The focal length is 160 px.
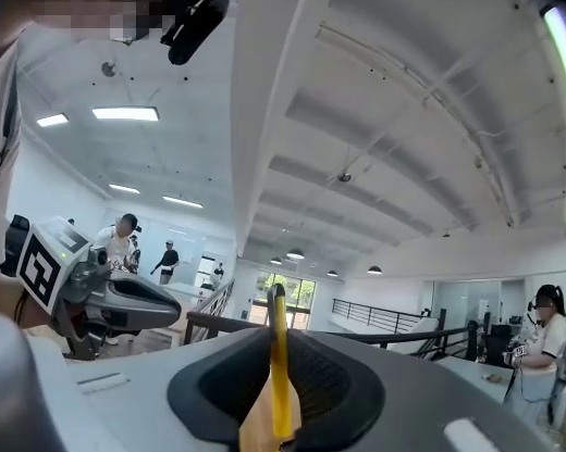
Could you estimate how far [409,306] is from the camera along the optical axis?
4581 millimetres

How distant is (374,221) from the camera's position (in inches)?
196.62

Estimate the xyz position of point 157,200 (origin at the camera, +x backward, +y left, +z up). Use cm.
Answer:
(-500.9, 443.9, 101.2)

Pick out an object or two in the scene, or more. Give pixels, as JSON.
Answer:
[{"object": "thin yellow knife", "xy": [278, 361]}]

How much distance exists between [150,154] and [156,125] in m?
1.346

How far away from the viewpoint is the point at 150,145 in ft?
11.021

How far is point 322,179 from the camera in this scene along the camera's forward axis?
3.740m

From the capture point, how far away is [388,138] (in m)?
2.260

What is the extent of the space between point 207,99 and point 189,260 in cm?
458.3

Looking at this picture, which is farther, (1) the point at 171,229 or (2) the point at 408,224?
(1) the point at 171,229

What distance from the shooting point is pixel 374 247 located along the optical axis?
6783mm

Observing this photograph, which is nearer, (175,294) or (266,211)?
(175,294)

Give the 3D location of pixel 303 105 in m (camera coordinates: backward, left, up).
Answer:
(-2.165, -0.296, 1.770)

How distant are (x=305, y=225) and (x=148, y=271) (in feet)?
18.765

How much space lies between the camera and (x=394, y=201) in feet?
12.713

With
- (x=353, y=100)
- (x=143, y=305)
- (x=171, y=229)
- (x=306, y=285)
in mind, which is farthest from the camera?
(x=306, y=285)

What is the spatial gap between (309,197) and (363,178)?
1.582 meters

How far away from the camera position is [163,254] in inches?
184.04
